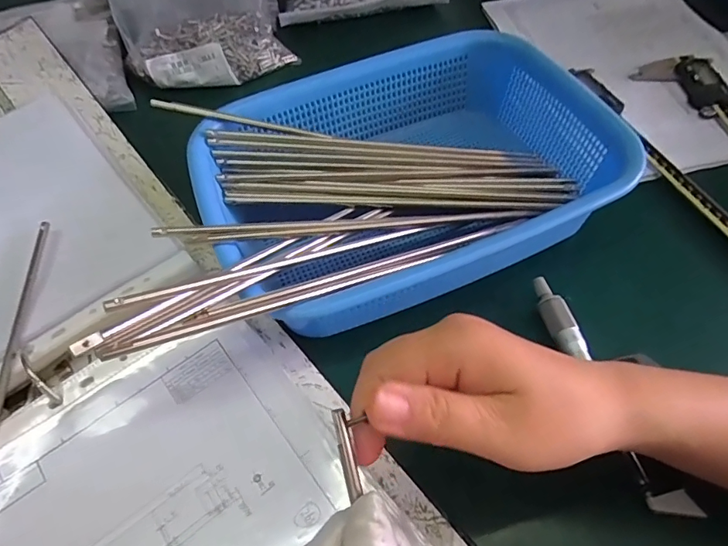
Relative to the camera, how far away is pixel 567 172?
383 mm

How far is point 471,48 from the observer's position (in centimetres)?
40.5

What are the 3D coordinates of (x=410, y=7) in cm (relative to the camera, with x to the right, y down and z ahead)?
(5.3, -30.2, 54.7)

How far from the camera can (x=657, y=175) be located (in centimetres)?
39.5

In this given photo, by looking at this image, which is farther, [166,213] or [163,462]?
[166,213]

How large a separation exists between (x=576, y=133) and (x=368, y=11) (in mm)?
299

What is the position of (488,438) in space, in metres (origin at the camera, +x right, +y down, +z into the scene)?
(0.047, 0.062, 0.181)

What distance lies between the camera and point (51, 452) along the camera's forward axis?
0.911ft

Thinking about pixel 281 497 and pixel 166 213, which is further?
pixel 166 213

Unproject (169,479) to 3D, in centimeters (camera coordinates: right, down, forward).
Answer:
(-10.8, 11.6, 26.8)

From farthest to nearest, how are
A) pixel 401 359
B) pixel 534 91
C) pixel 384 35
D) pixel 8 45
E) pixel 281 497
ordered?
pixel 384 35, pixel 8 45, pixel 534 91, pixel 281 497, pixel 401 359

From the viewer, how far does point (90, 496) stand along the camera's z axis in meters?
0.265

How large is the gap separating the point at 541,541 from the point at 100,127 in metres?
0.502

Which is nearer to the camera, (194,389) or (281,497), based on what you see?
(281,497)

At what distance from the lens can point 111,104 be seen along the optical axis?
0.463 m

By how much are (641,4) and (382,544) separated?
59.2 centimetres

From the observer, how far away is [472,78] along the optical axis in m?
0.422

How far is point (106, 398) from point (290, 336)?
11.9 cm

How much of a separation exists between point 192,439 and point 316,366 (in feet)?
0.289

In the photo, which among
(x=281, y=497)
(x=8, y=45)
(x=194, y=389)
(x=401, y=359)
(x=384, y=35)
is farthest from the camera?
(x=384, y=35)

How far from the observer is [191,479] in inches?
10.54

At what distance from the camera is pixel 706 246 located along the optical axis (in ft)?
1.190

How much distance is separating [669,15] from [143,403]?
0.615 metres
